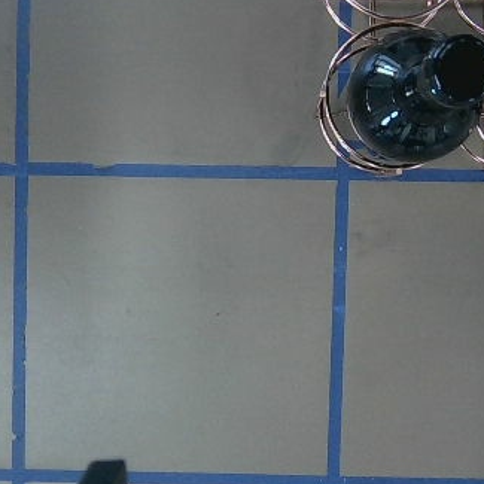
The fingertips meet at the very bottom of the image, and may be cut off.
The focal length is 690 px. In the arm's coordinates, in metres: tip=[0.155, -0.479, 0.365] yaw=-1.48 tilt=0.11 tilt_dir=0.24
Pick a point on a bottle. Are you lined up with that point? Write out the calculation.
Bottle: pixel (419, 87)
Going straight down, the gripper lands at: (308, 298)
Offset right in the image ~ 0.046 m
Offset up in the image ~ 0.115 m
Image right, in the arm's axes = (cos(yaw), sin(yaw)) = (cos(-1.48), sin(-1.48)) = (0.091, -0.996)
Image up, in the arm's axes = (-sin(yaw), cos(yaw)) = (0.996, 0.091)
Move = offset right * image right + offset up * image up = 0.046 * (0.091, -0.996) + 0.115 * (0.996, 0.091) = (0.119, -0.035) m
New position = tip + move = (0.155, -0.479) + (0.119, -0.035) = (0.274, -0.514) m
Length of the move = sqrt(0.119**2 + (-0.035)**2) = 0.124 m
Lined up (within 0.02 m)? 0.124 >= 0.02, so no
